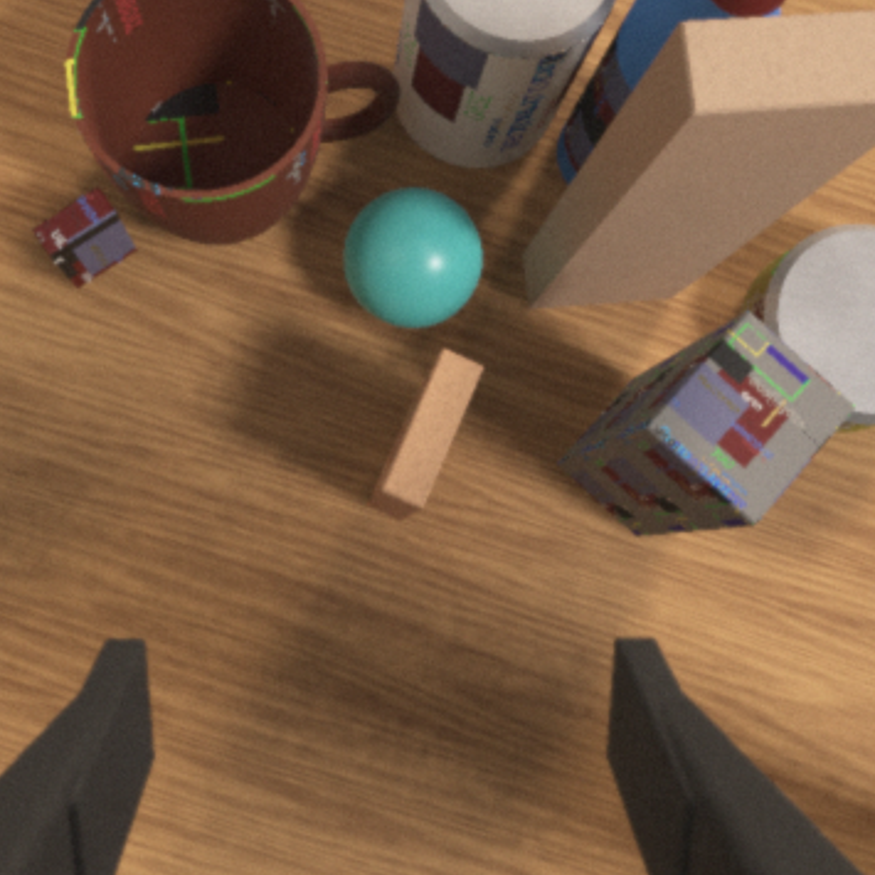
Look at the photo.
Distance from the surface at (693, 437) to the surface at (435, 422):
8.4 centimetres
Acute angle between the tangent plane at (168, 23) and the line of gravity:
5°
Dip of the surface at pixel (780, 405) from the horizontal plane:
0°
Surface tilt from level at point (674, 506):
90°
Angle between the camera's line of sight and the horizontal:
80°
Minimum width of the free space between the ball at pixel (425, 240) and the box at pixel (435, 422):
2.3 centimetres
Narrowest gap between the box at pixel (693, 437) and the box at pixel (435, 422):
5.2 centimetres
